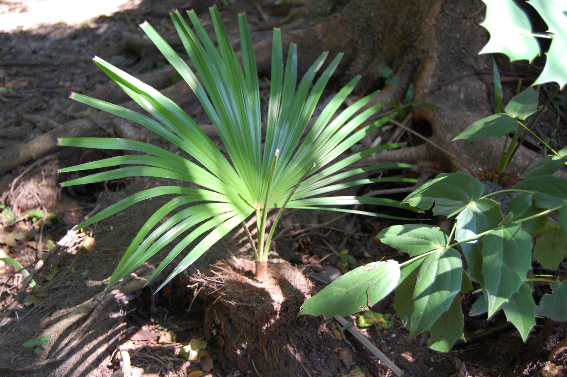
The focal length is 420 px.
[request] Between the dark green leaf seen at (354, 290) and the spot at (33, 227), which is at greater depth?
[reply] My answer is the spot at (33, 227).
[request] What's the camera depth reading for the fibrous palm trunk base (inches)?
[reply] Approximately 22.1 in.
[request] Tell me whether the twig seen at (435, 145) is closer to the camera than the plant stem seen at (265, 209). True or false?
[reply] False
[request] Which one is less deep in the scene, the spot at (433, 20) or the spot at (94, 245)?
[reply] The spot at (94, 245) is nearer.
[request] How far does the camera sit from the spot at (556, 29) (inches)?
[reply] Estimated at 14.7 in.
